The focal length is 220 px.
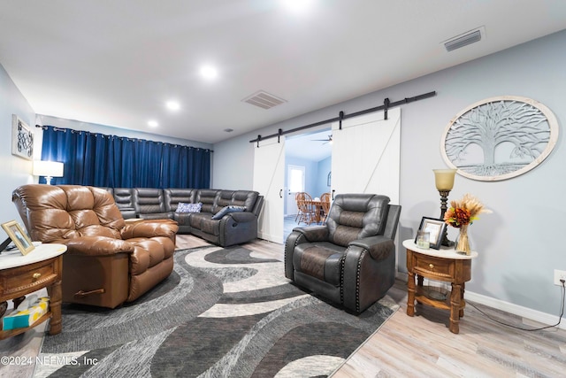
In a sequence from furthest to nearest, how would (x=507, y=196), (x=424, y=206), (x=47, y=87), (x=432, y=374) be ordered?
(x=47, y=87) > (x=424, y=206) > (x=507, y=196) > (x=432, y=374)

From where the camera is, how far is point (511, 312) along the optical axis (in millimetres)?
1936

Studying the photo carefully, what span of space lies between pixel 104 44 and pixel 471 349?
12.6ft

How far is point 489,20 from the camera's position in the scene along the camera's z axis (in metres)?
1.68

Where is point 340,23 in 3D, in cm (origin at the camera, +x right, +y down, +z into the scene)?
(45, -131, 173)

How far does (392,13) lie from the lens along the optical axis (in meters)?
1.63

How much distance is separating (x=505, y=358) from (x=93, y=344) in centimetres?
264

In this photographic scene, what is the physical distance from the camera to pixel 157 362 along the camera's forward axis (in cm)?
128

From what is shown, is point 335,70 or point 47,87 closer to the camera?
point 335,70

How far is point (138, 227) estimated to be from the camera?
8.07 feet

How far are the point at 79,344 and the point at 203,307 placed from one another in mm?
789

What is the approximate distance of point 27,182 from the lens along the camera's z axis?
354 cm

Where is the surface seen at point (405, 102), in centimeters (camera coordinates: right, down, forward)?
(146, -103, 261)

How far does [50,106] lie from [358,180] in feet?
16.7

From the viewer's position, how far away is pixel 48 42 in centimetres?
199

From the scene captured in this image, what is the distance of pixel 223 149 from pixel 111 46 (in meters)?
3.95

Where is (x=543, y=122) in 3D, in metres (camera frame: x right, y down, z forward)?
(2.18, -0.56, 1.83)

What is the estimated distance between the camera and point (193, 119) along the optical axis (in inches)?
168

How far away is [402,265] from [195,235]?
3.82 meters

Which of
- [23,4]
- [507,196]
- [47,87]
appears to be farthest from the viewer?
[47,87]

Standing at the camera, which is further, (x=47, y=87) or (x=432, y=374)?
(x=47, y=87)

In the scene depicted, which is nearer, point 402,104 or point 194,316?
point 194,316

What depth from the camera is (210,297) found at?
2066 millimetres
